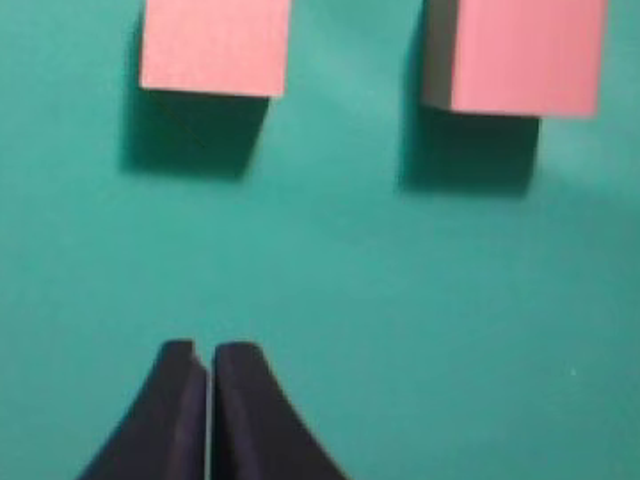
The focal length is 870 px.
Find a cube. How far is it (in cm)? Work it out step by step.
Pixel: (516, 32)
Endpoints: (427, 34), (601, 44)
Size in the image = √((601 - 427)² + (44 - 34)²) = 174 px
Physical size ≈ 3.7 cm
Depth = focal length × physical size / size in the image = 870 × 3.7 / 174 = 18.5 cm
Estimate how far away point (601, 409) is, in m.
0.220
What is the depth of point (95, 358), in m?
0.221
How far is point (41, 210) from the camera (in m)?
0.217
